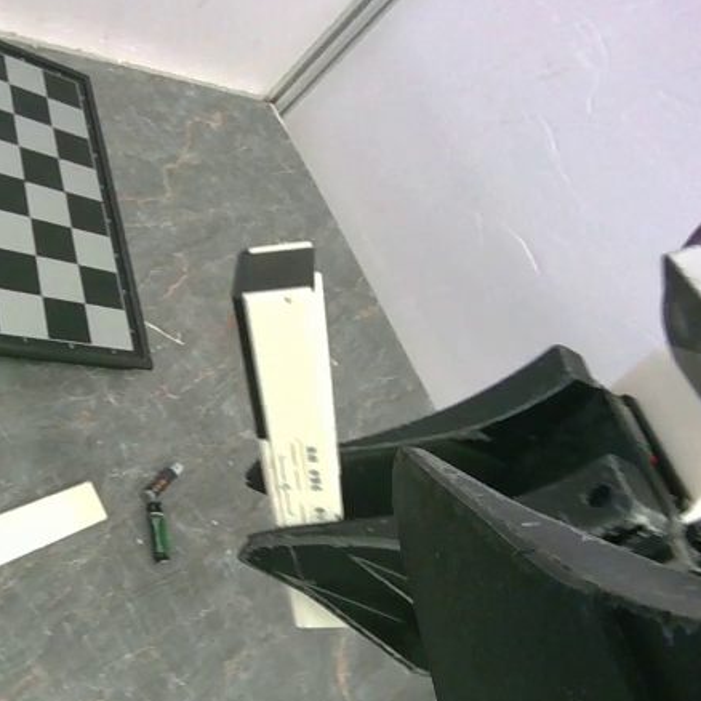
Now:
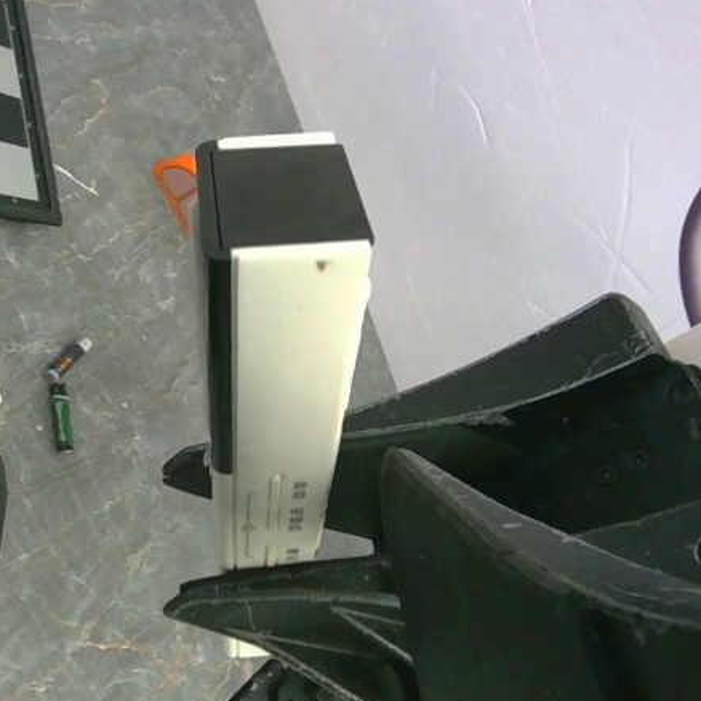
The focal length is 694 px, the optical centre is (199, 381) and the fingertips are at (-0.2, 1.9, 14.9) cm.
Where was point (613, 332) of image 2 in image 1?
[552, 369]
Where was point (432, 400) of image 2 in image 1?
[433, 425]
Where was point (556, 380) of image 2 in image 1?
[515, 405]
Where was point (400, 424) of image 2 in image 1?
[406, 440]
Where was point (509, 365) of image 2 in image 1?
[487, 399]
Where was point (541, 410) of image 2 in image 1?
[509, 428]
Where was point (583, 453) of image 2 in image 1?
[546, 459]
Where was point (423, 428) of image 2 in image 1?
[423, 442]
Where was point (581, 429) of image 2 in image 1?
[544, 443]
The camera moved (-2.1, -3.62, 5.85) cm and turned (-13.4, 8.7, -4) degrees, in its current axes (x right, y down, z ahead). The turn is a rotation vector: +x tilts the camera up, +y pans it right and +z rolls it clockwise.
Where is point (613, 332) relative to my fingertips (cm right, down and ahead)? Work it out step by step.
Match in image 1: (552, 369)
Lens distortion: small
Without the rotation = (552, 369) rotated by (13.4, -8.7, 4) degrees = (441, 229)
Parallax in x = 441 - 613 = -172 px
Pixels from centre = 441 - 199 = 242 px
Depth = (focal length * move right - pixels from centre * move ahead) / parallax = (694 * (-2.1) - 242 * 5.85) / (-172) = (-1457.4 - 1415.7) / (-172) = -2873.1 / (-172) = 16.7 cm
Right of the camera = (x - centre x) * depth / focal length = (613 - 199) * 16.7 / 694 = 10.0 cm
Down from the camera = (y - centre y) * depth / focal length = (332 - 381) * 16.7 / 694 = -1.2 cm
From the fingertips = (right, down, depth) - fingertips = (10.0, -1.2, 16.7) - (-0.2, 1.9, 14.9) = (10.2, -3.1, 1.8) cm
Between the fingers? no
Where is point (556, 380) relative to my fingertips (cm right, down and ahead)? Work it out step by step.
Match in image 1: (515, 405)
Lens distortion: small
Without the rotation = (515, 405) rotated by (13.4, -8.7, 4) degrees = (402, 262)
Parallax in x = 402 - 556 = -154 px
Pixels from centre = 402 - 199 = 203 px
Depth = (focal length * move right - pixels from centre * move ahead) / parallax = (694 * (-2.1) - 203 * 5.85) / (-154) = (-1457.4 - 1187.55) / (-154) = -2644.95 / (-154) = 17.2 cm
Right of the camera = (x - centre x) * depth / focal length = (556 - 199) * 17.2 / 694 = 8.8 cm
Down from the camera = (y - centre y) * depth / focal length = (380 - 381) * 17.2 / 694 = 0.0 cm
From the fingertips = (right, down, depth) - fingertips = (8.8, 0.0, 17.2) - (-0.2, 1.9, 14.9) = (9.0, -1.9, 2.3) cm
Between the fingers? no
